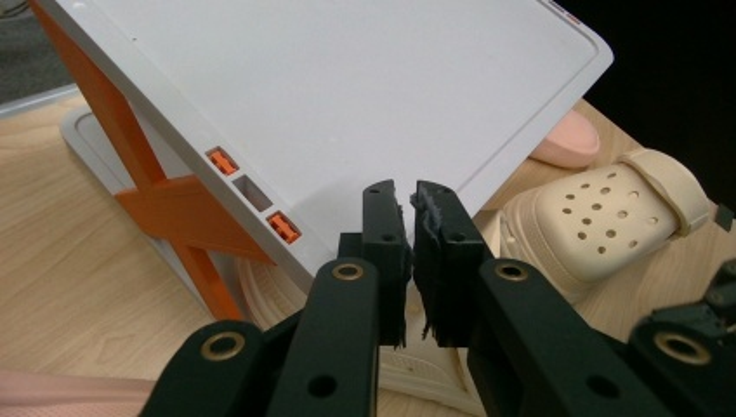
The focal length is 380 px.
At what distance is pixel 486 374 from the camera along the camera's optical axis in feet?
0.240

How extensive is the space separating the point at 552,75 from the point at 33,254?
320 millimetres

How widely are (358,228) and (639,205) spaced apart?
312 millimetres

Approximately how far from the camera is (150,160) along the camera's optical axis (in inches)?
6.19

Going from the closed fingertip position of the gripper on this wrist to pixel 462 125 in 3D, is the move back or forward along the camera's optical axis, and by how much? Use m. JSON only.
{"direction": "forward", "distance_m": 0.038}

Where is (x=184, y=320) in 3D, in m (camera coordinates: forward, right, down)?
(0.238, -0.117, 0.071)

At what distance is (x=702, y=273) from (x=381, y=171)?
1.573 feet

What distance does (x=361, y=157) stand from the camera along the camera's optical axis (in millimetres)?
127

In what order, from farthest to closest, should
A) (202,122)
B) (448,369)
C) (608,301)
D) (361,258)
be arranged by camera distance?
(608,301), (448,369), (202,122), (361,258)

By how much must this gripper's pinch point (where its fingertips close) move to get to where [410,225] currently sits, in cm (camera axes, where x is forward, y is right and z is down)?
(-0.8, 0.2, 0.2)

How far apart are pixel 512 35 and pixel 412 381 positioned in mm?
226

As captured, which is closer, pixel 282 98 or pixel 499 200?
pixel 282 98

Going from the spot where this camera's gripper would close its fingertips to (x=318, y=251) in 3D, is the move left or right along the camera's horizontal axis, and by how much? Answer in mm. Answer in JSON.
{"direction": "left", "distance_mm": 23}

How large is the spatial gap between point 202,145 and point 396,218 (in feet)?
0.200

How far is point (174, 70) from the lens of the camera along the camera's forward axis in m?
0.121

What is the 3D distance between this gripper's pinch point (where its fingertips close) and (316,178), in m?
0.029

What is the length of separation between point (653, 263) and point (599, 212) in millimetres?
155

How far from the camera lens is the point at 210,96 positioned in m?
0.120

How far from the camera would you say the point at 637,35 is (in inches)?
24.21

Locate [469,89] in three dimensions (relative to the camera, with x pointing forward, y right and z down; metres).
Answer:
(0.164, 0.044, -0.052)

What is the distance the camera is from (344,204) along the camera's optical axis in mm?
114

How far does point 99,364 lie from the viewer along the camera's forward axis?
214 millimetres

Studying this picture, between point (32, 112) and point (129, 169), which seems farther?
point (32, 112)

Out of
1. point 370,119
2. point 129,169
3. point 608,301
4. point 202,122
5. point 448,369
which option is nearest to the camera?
point 202,122

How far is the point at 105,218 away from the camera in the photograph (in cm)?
25.6

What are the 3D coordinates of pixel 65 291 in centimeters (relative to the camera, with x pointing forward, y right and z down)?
(22.7, -18.4, 5.0)

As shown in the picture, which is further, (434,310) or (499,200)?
(499,200)
